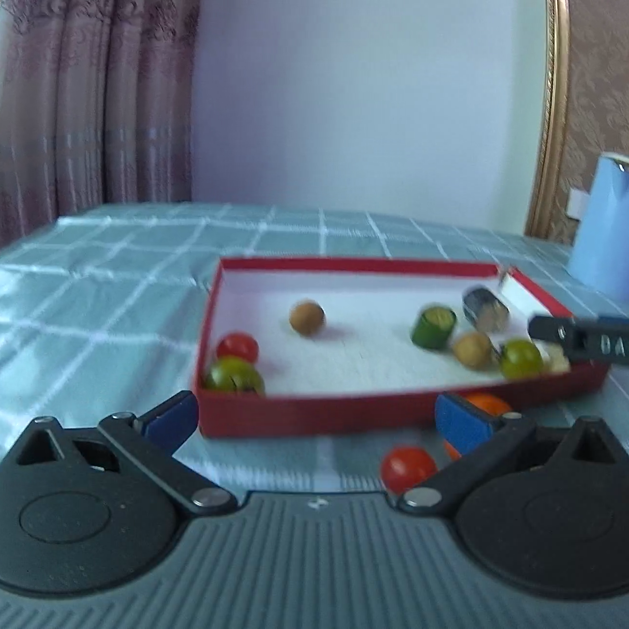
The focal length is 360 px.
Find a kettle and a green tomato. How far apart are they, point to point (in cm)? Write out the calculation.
Kettle: pixel (611, 247), depth ≈ 43.9 cm
Green tomato: pixel (232, 374), depth ≈ 18.3 cm
Gap in the image plane ≈ 54.2 cm
Depth gap = 43.9 - 18.3 = 25.6 cm
Distance = sqrt(gap in the image plane^2 + depth gap^2) = sqrt(54.2^2 + 25.6^2) = 59.9 cm
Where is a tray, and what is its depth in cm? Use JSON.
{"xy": [361, 374], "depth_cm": 24.3}
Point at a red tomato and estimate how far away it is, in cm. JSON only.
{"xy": [406, 466], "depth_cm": 15.3}
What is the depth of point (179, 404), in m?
0.113
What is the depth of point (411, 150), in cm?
108.3
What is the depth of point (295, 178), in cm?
122.7
